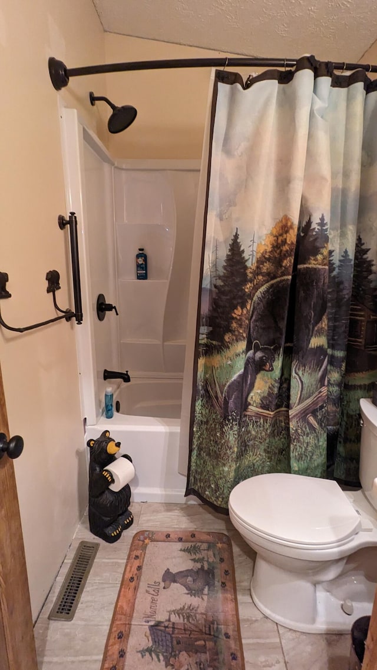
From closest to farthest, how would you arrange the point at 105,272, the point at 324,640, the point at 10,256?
the point at 10,256 < the point at 324,640 < the point at 105,272

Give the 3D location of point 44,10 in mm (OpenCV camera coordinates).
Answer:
(-503, -1134, 1151)

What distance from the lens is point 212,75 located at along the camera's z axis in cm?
126

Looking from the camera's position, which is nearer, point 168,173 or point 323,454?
point 323,454

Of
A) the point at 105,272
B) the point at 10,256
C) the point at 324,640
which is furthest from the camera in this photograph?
the point at 105,272

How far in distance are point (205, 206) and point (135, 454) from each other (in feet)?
4.08

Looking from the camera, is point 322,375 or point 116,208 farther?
point 116,208

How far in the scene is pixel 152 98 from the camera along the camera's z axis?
2100 mm

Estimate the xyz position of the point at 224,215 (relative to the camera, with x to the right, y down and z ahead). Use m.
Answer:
(0.14, -0.48, 1.32)

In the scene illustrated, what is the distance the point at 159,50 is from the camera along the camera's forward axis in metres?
1.96

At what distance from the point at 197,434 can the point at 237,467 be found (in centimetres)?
24

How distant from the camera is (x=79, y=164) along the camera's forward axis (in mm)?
1398

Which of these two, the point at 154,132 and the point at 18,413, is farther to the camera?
the point at 154,132

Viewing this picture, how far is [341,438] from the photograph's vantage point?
1.54 meters

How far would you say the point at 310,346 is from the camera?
135 cm

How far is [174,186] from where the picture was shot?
2.27 meters

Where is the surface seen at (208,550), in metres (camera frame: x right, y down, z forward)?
(0.09, 0.98, 1.50)

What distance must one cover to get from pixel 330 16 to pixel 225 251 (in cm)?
128

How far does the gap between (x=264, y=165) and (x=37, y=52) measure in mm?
869

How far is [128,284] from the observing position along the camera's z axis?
2.36 metres

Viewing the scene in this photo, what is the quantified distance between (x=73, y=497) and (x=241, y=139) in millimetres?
1702

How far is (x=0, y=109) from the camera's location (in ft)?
3.04

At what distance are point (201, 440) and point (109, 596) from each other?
2.28 ft
